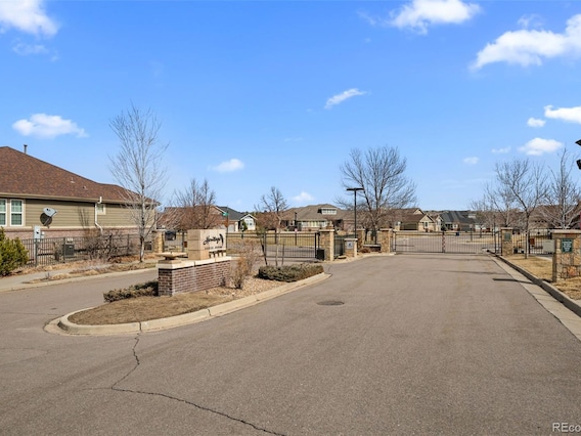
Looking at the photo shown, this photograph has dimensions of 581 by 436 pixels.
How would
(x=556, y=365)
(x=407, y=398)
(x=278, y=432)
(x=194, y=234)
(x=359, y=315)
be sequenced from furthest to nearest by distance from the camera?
(x=194, y=234) > (x=359, y=315) > (x=556, y=365) > (x=407, y=398) > (x=278, y=432)

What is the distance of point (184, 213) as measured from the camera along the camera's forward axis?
41524 mm

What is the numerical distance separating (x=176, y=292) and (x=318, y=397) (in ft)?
22.9

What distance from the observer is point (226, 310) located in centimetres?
1035

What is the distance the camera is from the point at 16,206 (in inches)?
962

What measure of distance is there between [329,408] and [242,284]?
869 centimetres

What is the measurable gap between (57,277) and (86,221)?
12.7 metres

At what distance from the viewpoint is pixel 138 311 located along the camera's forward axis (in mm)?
9429

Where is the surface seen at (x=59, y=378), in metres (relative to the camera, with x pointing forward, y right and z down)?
(5.74, -3.05, 2.12)

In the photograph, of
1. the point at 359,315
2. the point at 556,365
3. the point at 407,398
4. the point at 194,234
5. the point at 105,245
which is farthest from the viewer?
the point at 105,245

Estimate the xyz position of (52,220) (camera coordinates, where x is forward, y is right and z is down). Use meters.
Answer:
(26.55, -14.54, 0.16)

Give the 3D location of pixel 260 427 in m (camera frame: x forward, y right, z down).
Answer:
(4.13, -0.29, 1.99)

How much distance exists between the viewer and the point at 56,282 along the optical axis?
16.4 metres

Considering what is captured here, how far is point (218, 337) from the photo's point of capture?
7.76m

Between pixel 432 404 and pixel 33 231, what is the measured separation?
2595 cm

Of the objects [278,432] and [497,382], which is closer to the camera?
[278,432]

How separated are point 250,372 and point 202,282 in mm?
6671

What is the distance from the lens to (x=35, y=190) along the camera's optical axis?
2544cm

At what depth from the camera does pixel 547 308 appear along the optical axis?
10.4 metres

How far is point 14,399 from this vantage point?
16.4 feet

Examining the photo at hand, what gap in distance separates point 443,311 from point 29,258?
19029 mm

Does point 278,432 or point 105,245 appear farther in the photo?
point 105,245

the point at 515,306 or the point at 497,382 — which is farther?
the point at 515,306
